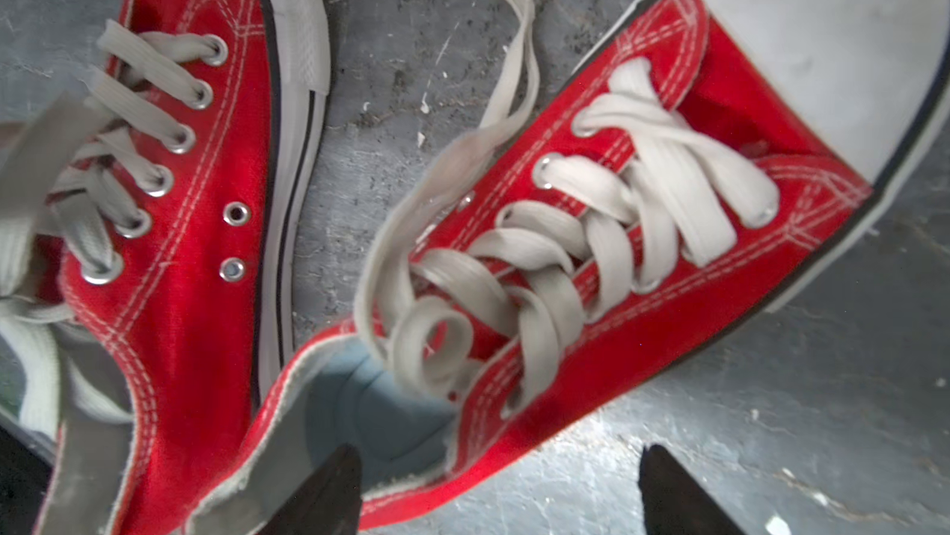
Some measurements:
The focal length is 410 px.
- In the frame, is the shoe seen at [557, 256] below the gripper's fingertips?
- No.
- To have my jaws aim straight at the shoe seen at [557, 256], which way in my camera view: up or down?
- Up, in the camera frame.
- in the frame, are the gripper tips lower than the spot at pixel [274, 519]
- No.
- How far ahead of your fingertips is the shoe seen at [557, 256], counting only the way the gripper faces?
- Looks like 2.9 centimeters.
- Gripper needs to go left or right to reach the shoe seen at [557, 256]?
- Right, that's it.
